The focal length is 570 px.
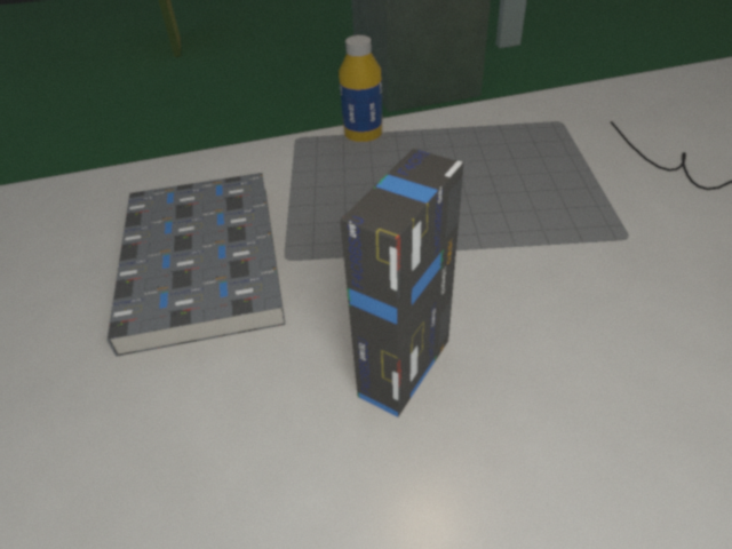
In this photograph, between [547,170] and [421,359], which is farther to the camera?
[547,170]

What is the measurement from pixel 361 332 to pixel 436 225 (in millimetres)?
92

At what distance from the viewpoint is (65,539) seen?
1.294 feet

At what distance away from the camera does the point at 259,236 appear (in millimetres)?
585

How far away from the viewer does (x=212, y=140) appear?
198.8 centimetres

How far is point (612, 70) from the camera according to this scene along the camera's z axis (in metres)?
2.235

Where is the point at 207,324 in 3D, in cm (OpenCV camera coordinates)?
(-14.1, 4.4, 50.9)

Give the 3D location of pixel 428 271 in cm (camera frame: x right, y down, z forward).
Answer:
(4.3, -0.2, 39.1)

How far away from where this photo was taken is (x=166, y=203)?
0.635 metres

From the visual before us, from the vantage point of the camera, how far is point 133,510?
1.335ft

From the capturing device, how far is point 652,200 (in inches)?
25.07

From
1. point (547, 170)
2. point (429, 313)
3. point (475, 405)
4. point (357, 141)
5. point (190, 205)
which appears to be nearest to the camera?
point (429, 313)

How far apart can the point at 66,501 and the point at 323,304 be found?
0.846 ft

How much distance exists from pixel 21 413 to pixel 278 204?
33.1cm

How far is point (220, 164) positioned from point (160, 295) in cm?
25.9

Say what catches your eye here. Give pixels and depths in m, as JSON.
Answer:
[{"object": "bottle", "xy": [360, 92], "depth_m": 0.705}, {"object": "book", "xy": [195, 265], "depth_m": 0.557}, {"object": "box", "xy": [402, 276], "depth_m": 0.351}]

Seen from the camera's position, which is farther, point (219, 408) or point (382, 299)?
point (219, 408)

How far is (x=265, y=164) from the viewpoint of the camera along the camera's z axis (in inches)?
28.64
